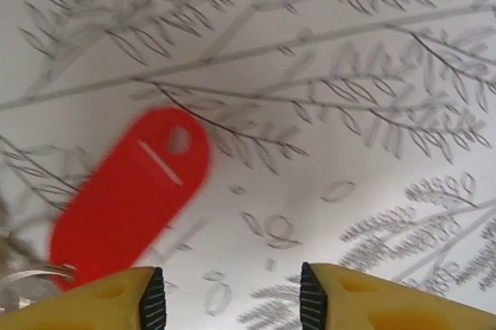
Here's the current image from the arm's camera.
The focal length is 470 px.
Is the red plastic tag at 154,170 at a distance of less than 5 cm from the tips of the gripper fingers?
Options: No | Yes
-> Yes
